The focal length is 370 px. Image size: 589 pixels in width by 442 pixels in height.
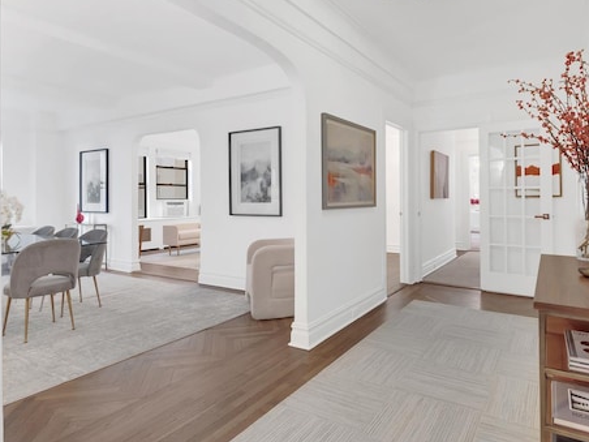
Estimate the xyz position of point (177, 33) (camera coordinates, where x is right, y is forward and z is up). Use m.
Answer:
(-1.13, 3.65, 1.84)

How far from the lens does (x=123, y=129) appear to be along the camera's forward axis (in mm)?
6400

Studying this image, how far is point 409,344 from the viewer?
3094 mm

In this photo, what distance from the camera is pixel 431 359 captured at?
2.82 metres

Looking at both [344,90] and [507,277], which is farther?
[507,277]

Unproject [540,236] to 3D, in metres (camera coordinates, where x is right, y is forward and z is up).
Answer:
(2.95, 4.30, -0.18)

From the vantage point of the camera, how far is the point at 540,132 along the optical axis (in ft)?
13.5

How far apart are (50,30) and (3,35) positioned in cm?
59

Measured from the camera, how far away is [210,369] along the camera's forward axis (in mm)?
2805

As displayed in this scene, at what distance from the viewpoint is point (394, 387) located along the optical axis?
2.43 m

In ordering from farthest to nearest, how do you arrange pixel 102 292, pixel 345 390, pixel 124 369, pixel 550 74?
pixel 102 292
pixel 550 74
pixel 124 369
pixel 345 390

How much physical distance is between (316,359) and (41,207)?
258 inches

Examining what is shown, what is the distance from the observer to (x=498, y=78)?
441 centimetres

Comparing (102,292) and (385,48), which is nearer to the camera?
(385,48)

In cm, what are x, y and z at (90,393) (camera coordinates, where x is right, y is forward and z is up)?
(-128, 254, -108)

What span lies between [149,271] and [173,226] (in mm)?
2449

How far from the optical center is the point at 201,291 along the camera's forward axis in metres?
5.05

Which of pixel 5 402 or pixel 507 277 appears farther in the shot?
pixel 507 277

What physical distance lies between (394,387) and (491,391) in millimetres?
603

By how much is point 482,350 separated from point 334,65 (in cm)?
273

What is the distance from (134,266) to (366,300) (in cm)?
415

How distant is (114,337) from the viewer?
11.5ft

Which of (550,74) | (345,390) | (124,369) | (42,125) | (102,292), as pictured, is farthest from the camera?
(42,125)
